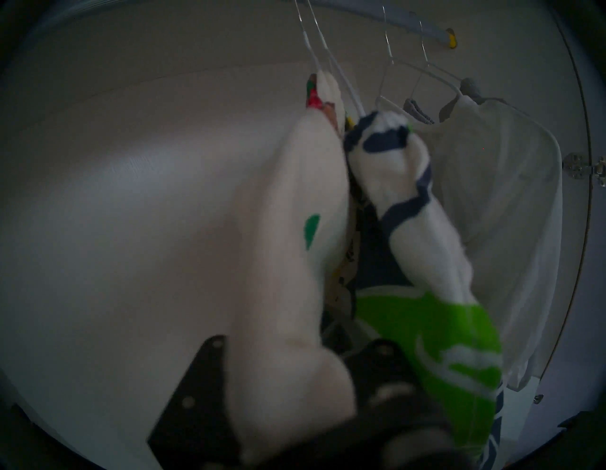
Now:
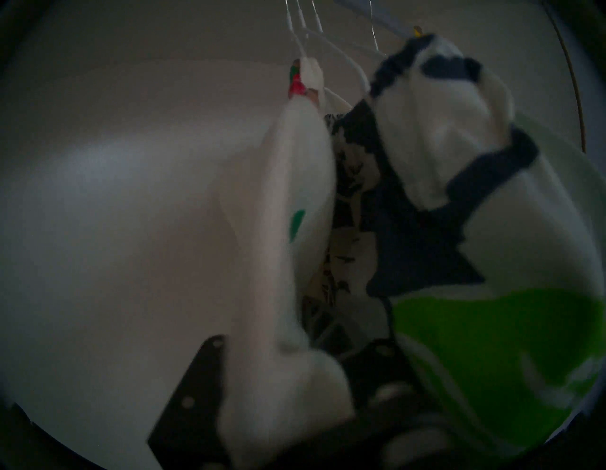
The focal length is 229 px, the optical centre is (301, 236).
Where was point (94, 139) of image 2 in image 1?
[207, 133]
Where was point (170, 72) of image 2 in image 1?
[256, 77]
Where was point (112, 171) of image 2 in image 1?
[224, 159]
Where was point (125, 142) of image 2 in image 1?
[232, 136]
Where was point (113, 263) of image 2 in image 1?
[228, 231]
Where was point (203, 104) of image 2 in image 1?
[284, 103]
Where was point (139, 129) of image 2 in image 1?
[240, 125]
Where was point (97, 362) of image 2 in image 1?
[209, 312]
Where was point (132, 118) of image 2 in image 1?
[234, 116]
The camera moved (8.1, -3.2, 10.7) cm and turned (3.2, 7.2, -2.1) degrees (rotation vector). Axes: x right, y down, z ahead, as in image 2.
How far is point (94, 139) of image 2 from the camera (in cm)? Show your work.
In image 1: (207, 133)
Lens distortion: too large to triangulate
Depth ~ 26.4 cm
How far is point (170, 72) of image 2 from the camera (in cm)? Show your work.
In image 1: (256, 77)
Lens distortion: too large to triangulate
Depth ~ 32.1 cm
